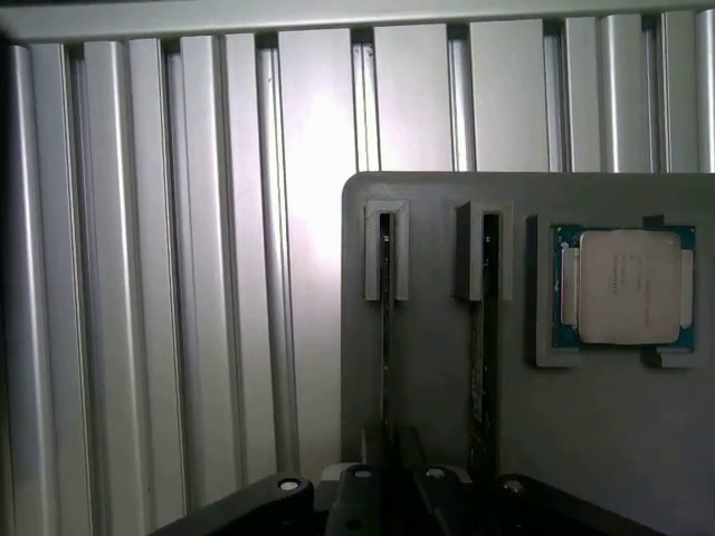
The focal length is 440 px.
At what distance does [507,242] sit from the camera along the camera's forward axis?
0.15 metres

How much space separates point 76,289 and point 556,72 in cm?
22.4

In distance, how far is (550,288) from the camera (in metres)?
0.16

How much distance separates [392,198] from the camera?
0.17 m

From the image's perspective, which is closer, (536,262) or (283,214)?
(536,262)

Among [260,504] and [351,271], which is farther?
[351,271]

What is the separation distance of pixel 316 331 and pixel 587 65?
158mm

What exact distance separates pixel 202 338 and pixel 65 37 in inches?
5.48

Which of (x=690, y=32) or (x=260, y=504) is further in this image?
(x=690, y=32)

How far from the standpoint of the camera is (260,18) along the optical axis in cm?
18.2

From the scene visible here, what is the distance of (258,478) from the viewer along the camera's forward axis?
7.32 inches

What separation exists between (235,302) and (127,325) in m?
0.05

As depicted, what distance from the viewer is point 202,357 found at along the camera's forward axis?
185 mm

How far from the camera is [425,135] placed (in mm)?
182

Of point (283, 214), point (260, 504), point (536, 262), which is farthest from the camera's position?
point (283, 214)

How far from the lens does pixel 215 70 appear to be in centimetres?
18.4

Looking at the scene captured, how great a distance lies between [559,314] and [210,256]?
0.14 m

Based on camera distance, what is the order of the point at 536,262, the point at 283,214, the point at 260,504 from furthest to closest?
the point at 283,214 > the point at 536,262 > the point at 260,504

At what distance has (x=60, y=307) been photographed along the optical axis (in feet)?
0.61

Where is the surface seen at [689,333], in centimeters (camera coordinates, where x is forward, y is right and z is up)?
(16.3, 12.5, -2.3)

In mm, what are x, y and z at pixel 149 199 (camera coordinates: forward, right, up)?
(185, -88, 31)

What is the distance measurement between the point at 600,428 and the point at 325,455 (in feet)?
0.37

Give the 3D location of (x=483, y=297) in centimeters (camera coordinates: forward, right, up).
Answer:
(15.5, 4.5, -0.9)
